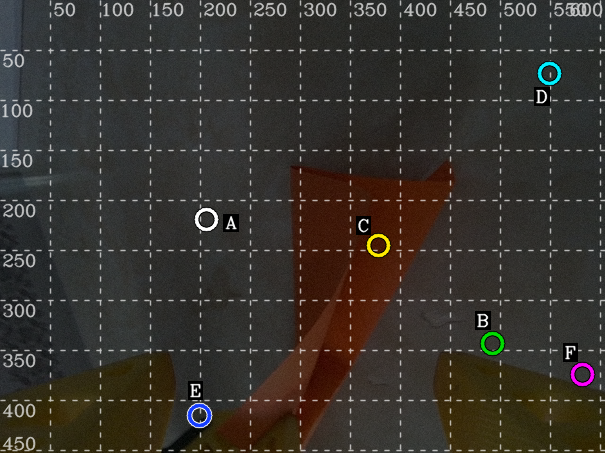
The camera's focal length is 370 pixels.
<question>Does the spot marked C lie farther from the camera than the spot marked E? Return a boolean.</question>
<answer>False</answer>
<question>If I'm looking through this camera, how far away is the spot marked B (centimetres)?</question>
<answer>13.4 centimetres</answer>
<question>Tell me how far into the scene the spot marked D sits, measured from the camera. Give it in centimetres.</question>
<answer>10.5 centimetres</answer>
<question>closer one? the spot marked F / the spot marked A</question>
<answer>The spot marked F</answer>
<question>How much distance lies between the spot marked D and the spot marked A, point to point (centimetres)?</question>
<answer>20.6 centimetres</answer>
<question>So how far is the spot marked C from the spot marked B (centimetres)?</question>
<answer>5.5 centimetres</answer>
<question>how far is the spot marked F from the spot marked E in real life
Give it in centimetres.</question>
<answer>32.0 centimetres</answer>
